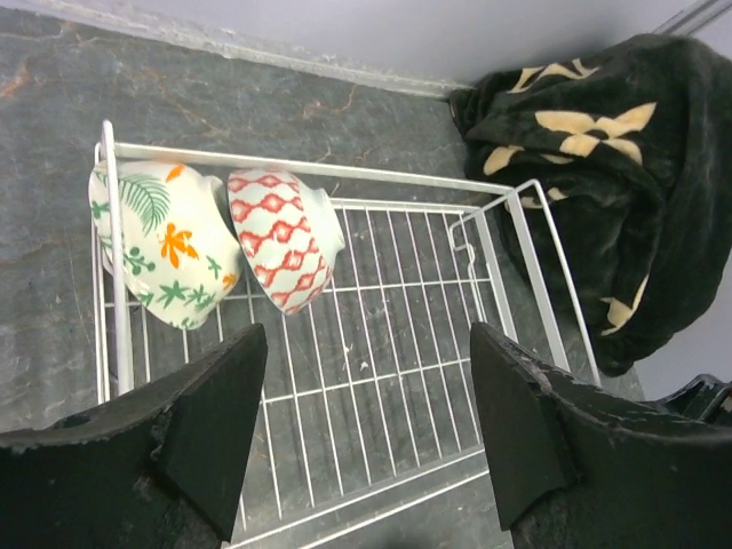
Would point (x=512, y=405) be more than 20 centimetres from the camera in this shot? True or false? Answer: false
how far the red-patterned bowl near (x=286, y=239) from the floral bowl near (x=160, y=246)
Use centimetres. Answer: 7.7 centimetres
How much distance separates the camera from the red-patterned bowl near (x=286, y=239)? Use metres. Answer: 0.295 metres
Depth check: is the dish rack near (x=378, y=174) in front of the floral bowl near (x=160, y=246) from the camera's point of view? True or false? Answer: false
